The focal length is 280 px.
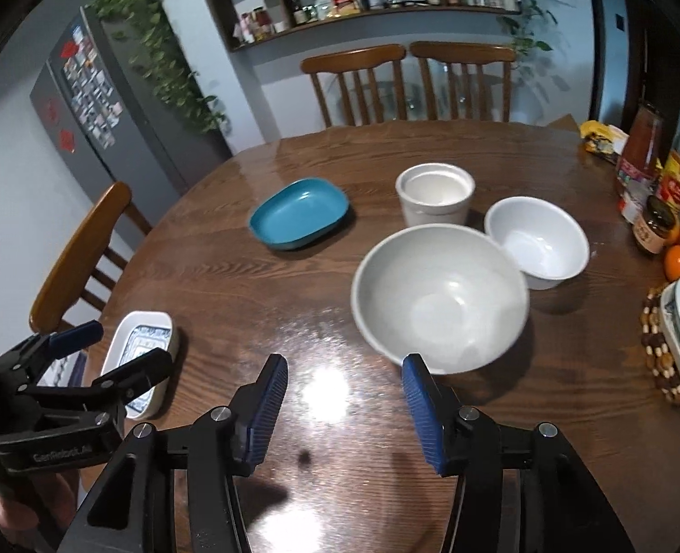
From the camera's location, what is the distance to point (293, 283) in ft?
1.076

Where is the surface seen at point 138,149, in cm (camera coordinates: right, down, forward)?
(-91.0, -58.4, 92.2)

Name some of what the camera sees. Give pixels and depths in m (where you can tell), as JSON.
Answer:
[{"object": "beaded mat", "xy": [655, 340]}, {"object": "white cup", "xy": [434, 195], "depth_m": 0.315}, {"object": "grey fridge", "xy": [99, 114]}, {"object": "large white bowl", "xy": [440, 296], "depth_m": 0.259}, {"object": "blue plate", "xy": [299, 214], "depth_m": 0.404}, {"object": "small white bowl", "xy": [536, 240], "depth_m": 0.268}]

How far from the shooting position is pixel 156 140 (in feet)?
3.119

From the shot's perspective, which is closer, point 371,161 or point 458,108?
point 371,161

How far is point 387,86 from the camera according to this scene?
1047 millimetres

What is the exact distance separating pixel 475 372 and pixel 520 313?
0.220 feet

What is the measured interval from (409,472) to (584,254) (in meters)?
0.259

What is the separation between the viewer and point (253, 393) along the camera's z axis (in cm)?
8.5

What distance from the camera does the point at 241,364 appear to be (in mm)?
275

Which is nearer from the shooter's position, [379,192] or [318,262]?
[318,262]

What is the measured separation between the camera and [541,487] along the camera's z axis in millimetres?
37

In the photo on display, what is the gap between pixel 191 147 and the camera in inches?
45.59

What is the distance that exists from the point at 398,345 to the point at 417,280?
0.072 metres

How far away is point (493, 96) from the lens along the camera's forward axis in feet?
3.186

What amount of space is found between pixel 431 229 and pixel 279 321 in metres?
0.185

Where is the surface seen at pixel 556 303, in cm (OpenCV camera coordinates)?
(22.3, 2.6, 22.4)

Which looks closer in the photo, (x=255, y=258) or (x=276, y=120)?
(x=255, y=258)
